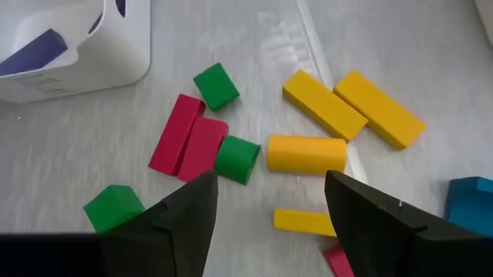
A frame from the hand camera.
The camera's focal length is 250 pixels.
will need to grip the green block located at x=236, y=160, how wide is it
My estimate is 3.2cm.

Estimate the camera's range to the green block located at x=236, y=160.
It's 20.9cm away.

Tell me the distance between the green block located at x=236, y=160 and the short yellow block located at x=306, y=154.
The distance is about 5.7cm.

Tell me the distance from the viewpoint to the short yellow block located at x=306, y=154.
Maybe 19.4cm.

